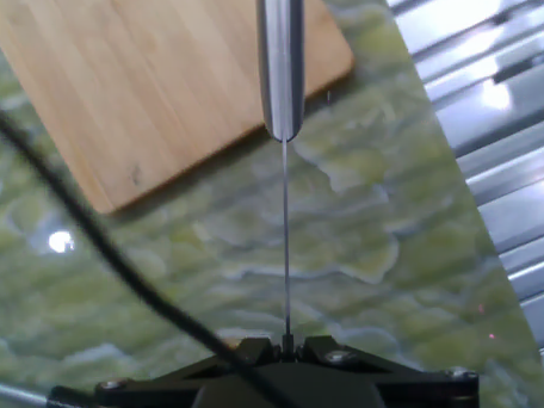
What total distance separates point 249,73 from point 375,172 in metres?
0.12

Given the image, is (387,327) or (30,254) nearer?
(387,327)

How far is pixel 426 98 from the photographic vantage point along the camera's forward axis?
407 millimetres

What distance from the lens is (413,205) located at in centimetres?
41.2

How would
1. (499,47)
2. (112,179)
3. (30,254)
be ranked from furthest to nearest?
(30,254) > (112,179) > (499,47)

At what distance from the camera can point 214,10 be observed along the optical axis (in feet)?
1.35

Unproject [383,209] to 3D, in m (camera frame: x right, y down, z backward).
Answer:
(0.087, 0.004, -0.416)

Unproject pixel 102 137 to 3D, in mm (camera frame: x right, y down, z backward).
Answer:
(-134, -52, -432)

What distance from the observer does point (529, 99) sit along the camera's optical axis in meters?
0.40

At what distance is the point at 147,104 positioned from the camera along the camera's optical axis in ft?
1.39

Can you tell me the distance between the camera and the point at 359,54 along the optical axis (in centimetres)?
41.3

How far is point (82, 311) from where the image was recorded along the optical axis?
45.9 cm

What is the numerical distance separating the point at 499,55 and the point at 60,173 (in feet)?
1.19

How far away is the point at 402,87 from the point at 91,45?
245mm

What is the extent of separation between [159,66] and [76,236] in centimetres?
15.7

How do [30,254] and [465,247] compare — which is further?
[30,254]

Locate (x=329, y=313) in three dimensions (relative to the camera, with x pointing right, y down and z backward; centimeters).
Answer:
(4.6, 8.6, -42.6)

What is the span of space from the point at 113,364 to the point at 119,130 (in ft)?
0.63

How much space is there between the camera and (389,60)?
41.0cm

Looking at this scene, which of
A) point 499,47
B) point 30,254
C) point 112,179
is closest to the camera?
point 499,47

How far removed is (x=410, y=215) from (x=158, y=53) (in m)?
0.23

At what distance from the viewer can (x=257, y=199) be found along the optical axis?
1.417ft

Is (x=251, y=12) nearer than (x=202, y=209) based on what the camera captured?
Yes
